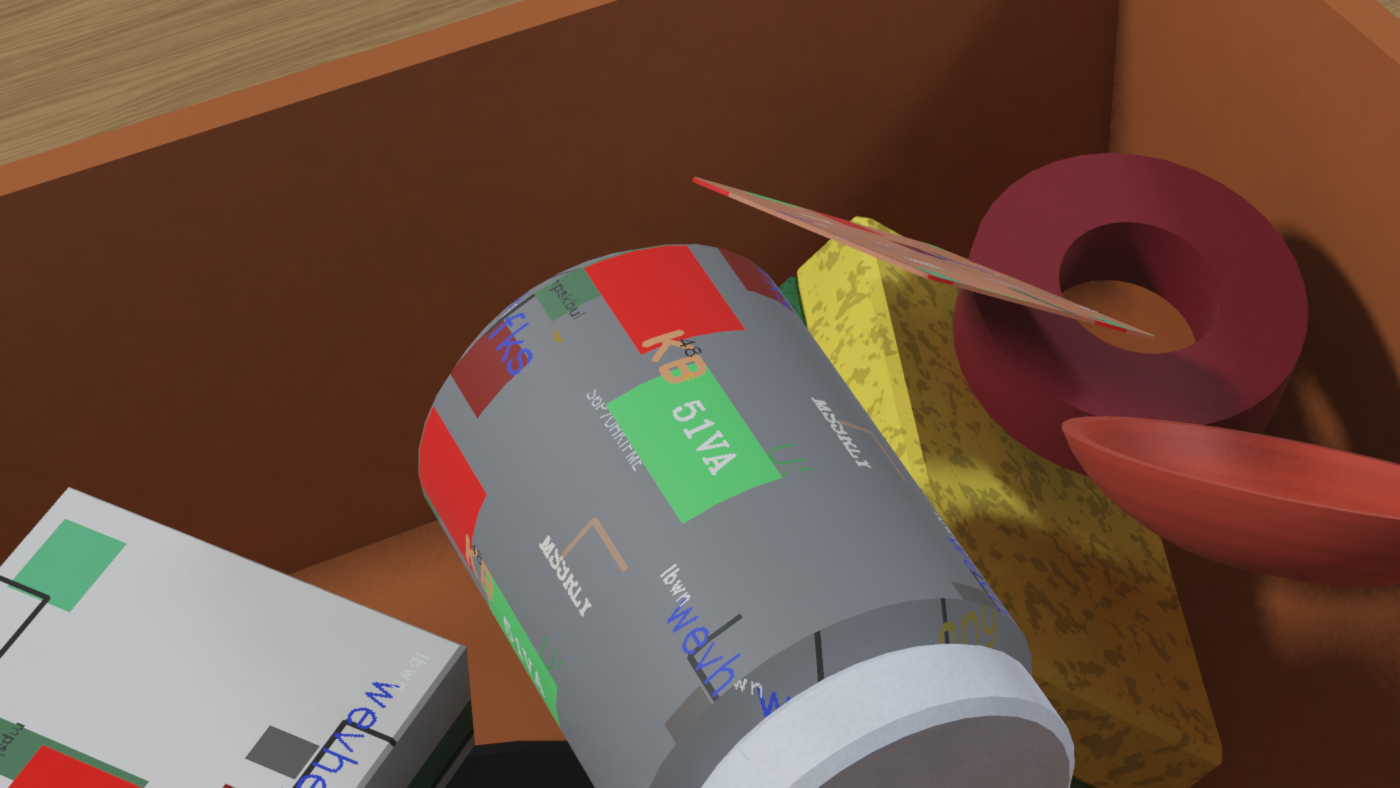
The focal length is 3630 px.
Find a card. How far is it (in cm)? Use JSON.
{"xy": [924, 259], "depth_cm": 65.1}
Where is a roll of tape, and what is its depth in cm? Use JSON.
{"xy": [1150, 248], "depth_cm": 71.9}
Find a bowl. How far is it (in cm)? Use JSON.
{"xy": [1244, 513], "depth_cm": 61.0}
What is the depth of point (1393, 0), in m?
2.371
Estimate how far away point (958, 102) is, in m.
0.773
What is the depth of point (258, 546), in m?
0.750
